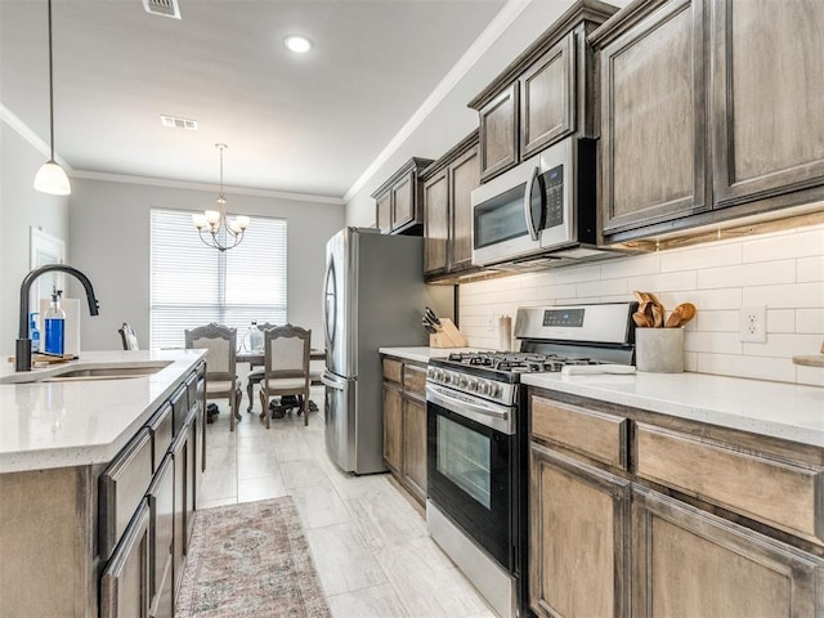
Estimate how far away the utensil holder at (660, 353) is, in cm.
170.9
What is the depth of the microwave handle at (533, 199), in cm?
201.1
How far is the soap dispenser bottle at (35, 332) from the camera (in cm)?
240.4
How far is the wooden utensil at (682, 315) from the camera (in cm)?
171.4
